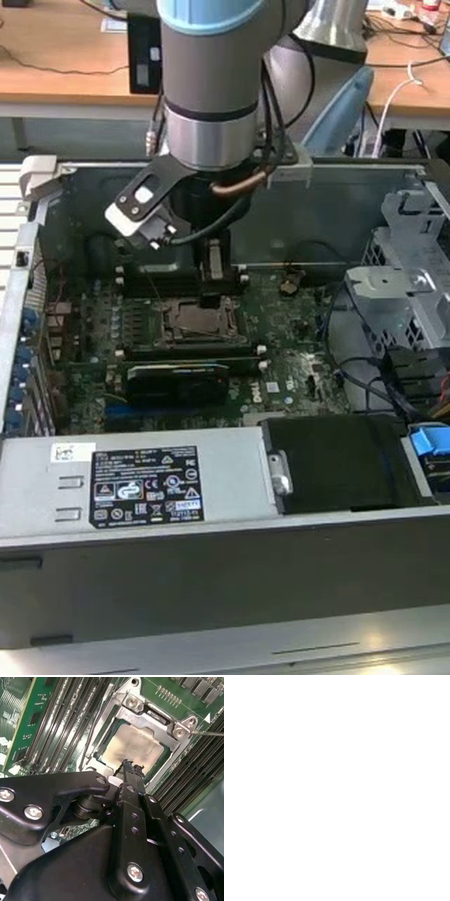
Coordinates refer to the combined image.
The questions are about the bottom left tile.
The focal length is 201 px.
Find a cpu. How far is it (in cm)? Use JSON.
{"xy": [143, 742], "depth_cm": 16.5}
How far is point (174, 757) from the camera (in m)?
0.18
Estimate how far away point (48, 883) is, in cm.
5.3
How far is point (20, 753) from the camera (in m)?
0.16
